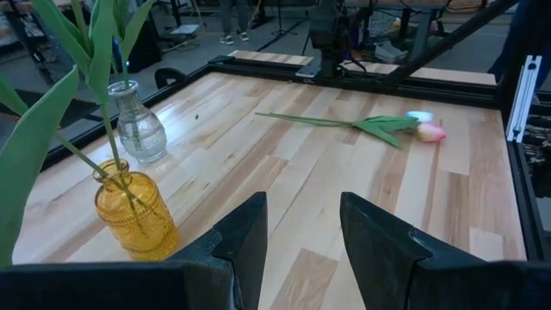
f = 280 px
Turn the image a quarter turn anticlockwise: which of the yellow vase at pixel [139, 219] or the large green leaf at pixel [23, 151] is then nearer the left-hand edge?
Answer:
the large green leaf
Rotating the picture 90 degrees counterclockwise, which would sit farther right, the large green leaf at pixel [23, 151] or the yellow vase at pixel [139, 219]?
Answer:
the yellow vase
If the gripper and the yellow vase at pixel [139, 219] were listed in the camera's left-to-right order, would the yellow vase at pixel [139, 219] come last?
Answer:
no
